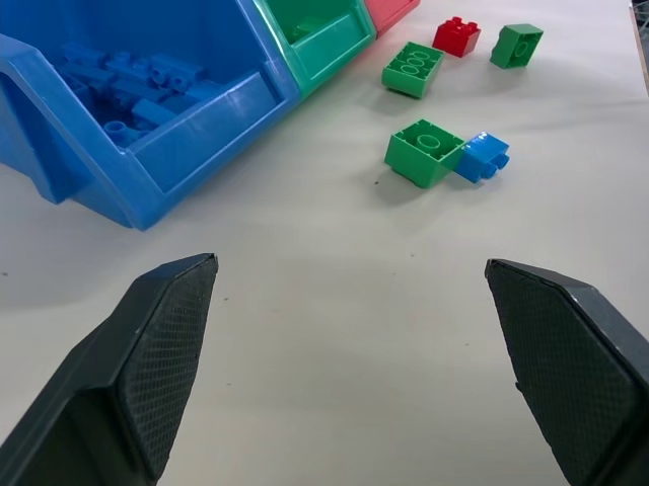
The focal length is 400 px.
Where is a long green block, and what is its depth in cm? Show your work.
Location: (411, 71)
Edge pixels: (391, 61), (435, 76)
Size in pixels = sqrt((435 - 391)^2 + (76 - 61)^2) = 46 px
Real size ≈ 3.5 cm
Distance from the camera = focal length * real size / size in pixels = 400 * 3.5 / 46 = 30.4 cm
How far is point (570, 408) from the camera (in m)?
0.069
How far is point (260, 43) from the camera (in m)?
0.209
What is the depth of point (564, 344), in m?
0.071
